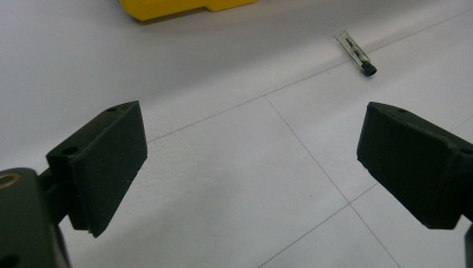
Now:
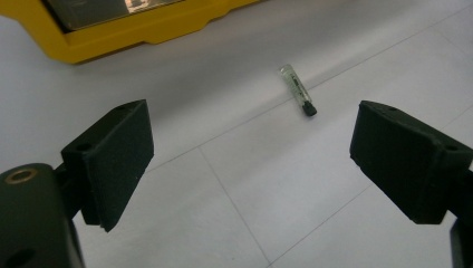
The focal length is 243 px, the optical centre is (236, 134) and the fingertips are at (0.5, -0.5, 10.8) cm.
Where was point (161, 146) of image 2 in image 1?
[227, 94]
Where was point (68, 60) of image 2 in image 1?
[139, 16]
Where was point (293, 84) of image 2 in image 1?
[349, 47]
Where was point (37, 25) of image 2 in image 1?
out of view
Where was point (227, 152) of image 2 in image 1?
[292, 101]
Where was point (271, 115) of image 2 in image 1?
[331, 73]
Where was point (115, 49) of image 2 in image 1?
[180, 11]
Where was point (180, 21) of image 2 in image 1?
out of view
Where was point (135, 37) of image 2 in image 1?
[198, 2]
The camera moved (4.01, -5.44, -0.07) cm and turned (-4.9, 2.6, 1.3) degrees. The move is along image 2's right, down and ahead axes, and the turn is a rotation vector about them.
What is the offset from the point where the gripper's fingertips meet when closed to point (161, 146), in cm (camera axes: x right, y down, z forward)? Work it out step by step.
In image 1: (227, 94)
Lens distortion: small
Corrected for the turn = (227, 94) rotated by (4.9, -2.6, -1.3) degrees = (214, 72)
Shift in y = 72 - 146 = -74 px
Pixels from centre = 72 - 134 = -62 px
Depth = (focal length * move down - pixels from centre * move ahead) / shift = (243 * (-5.44) - (-62) * (-0.07)) / (-74) = (-1321.92 - 4.34) / (-74) = -1326.26 / (-74) = 17.9 cm
Right of the camera = (x - centre x) * depth / focal length = (161 - 236) * 17.9 / 243 = -5.5 cm
Down from the camera = (y - centre y) * depth / focal length = (146 - 134) * 17.9 / 243 = 0.9 cm
From the fingertips = (right, down, depth) - fingertips = (-5.5, 0.9, 17.9) - (0.5, -0.5, 10.8) = (-6.0, 1.4, 7.1) cm
Would the fingertips close on that exact spot? no
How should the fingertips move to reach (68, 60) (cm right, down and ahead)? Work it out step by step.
In image 1: (139, 16)
Lens distortion: small
Corrected for the turn = (139, 16) rotated by (4.9, -2.6, -1.3) degrees = (118, -11)
Shift in y = -11 - 60 = -71 px
Pixels from centre = -11 - 134 = -145 px
Depth = (focal length * move down - pixels from centre * move ahead) / shift = (243 * (-5.44) - (-145) * (-0.07)) / (-71) = (-1321.92 - 10.15) / (-71) = -1332.07 / (-71) = 18.8 cm
Right of the camera: about -13.2 cm
Down from the camera: about -5.7 cm
From the fingertips = (right, down, depth) - fingertips = (-13.2, -5.7, 18.8) - (0.5, -0.5, 10.8) = (-13.7, -5.2, 8.0) cm
Would the fingertips close on that exact spot? no
